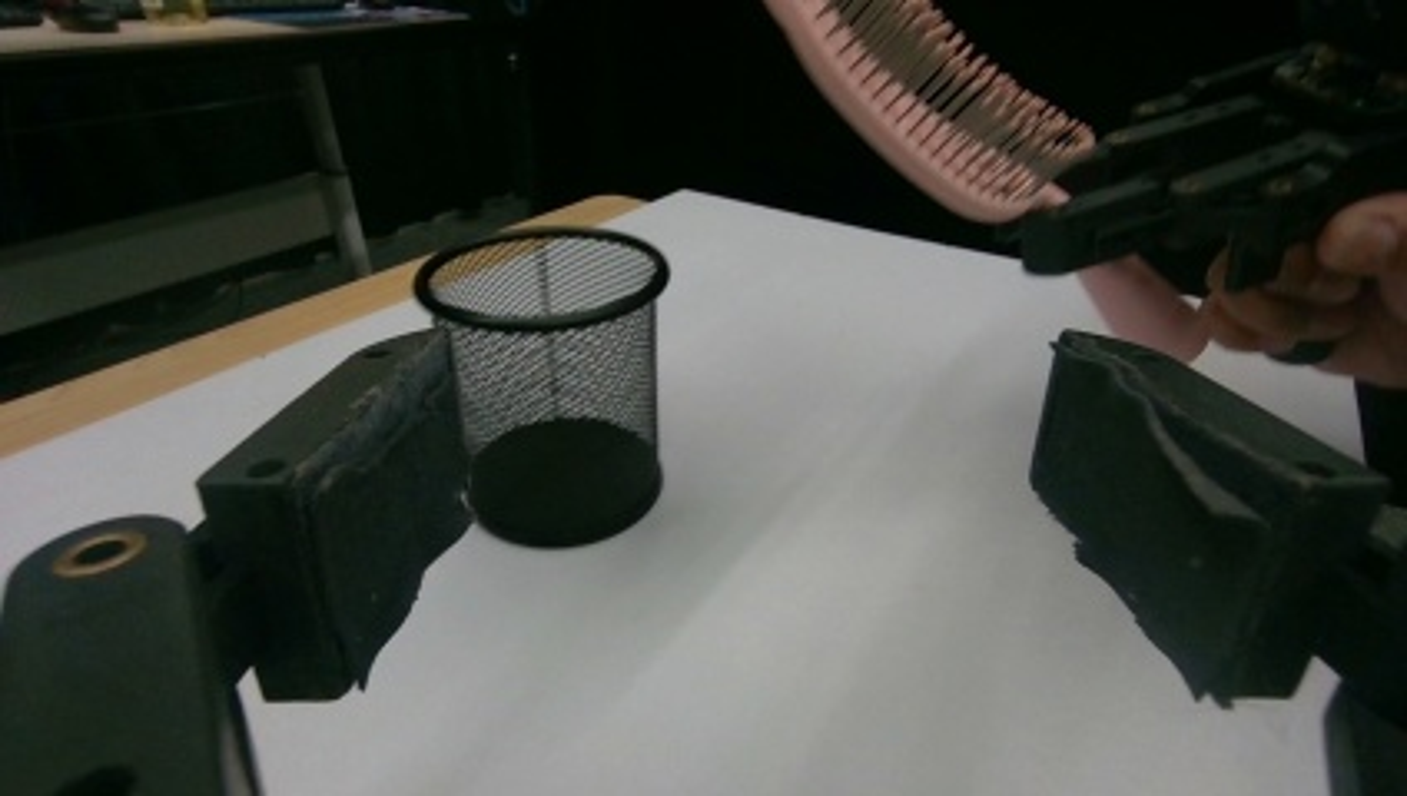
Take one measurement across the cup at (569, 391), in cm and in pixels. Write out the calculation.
True size ~ 12.7 cm
Endpoints: (528, 229), (606, 535)
Size in pixels = sqrt((606 - 528)**2 + (535 - 229)**2) = 316 px
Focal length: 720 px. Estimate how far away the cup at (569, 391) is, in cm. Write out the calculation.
Depth = focal length * true size / size in pixels = 720 * 12.7 / 316 = 28.9 cm
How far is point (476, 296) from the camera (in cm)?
28.3
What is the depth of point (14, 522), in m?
0.29
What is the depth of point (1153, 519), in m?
0.08
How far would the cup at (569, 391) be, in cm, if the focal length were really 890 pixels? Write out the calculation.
Depth = focal length * true size / size in pixels = 890 * 12.7 / 316 = 35.8 cm
